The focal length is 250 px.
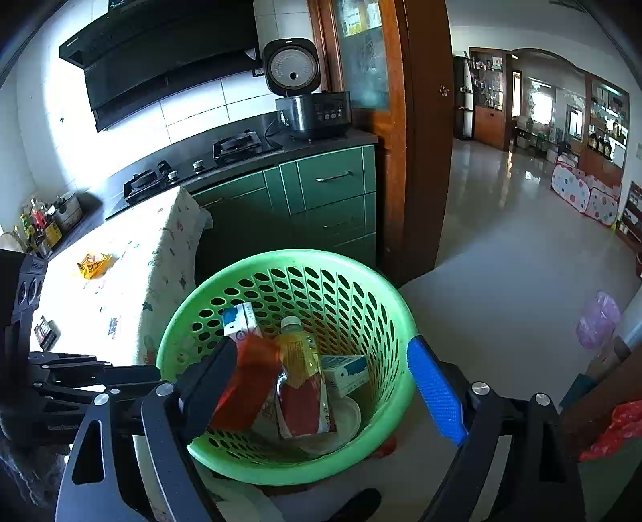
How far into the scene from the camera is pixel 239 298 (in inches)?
12.98

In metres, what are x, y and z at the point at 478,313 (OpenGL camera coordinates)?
(0.793, -0.203, -1.042)

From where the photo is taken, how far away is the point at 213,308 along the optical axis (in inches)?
11.95

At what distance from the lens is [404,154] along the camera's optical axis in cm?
81.3

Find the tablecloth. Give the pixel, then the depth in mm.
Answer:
[132, 281], 304 mm

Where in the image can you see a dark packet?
[47, 331]

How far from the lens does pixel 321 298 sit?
0.347 metres

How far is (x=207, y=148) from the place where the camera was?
3.506ft

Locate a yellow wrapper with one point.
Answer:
(93, 264)

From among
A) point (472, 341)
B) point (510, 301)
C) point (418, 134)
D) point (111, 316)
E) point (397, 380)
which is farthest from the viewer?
point (510, 301)

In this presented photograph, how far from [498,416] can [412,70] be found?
952 mm

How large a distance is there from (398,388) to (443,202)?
1.084 meters

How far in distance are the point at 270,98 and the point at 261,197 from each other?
678mm

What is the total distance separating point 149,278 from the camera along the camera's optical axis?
0.303 metres

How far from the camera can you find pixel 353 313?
1.060ft

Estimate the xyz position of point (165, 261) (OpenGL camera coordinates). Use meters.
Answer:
(-0.269, 0.020, -0.370)

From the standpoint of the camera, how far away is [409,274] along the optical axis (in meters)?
1.245

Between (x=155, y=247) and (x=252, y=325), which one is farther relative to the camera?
(x=155, y=247)

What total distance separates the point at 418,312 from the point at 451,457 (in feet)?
2.257

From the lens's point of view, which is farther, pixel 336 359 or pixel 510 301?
pixel 510 301

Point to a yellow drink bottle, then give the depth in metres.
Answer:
[298, 353], 0.293 metres
